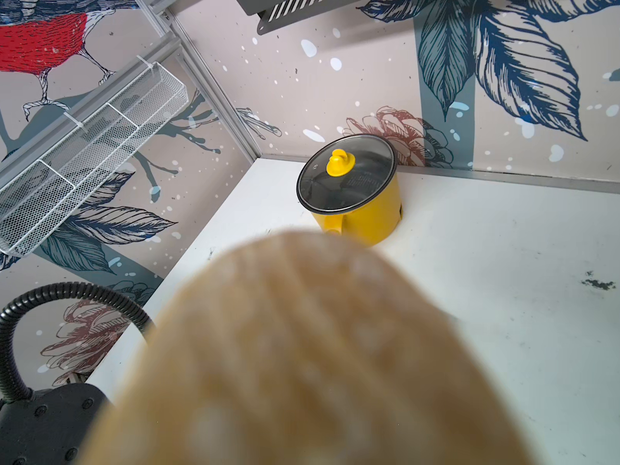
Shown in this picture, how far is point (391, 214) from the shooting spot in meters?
0.440

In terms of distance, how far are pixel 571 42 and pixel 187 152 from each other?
78.3cm

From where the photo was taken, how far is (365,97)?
1.711ft

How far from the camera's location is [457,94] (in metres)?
0.429

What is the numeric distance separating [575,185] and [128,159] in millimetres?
888

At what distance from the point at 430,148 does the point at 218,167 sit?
0.602 m

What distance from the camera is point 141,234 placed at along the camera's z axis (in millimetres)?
693

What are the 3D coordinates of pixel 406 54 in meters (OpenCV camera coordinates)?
(0.156, -0.271, 0.424)

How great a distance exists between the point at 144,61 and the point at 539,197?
796 mm

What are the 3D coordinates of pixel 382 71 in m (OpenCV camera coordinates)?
(0.129, -0.269, 0.467)

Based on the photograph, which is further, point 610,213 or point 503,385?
point 610,213

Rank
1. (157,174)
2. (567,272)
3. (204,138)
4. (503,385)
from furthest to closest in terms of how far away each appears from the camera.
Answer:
(204,138) → (157,174) → (567,272) → (503,385)

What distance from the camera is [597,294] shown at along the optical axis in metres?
0.320

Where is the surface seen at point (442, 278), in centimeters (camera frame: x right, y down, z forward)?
(20.2, 6.5, 40.3)

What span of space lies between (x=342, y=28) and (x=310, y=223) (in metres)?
0.341

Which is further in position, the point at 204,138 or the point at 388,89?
the point at 204,138

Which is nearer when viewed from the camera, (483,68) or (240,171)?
(483,68)

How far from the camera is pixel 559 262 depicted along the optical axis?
35.3 centimetres

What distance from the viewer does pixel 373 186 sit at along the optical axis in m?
0.394

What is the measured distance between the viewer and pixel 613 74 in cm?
32.0

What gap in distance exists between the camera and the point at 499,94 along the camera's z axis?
1.306 feet

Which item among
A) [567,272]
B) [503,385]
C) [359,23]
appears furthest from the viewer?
[359,23]

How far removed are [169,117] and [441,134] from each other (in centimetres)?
59.5
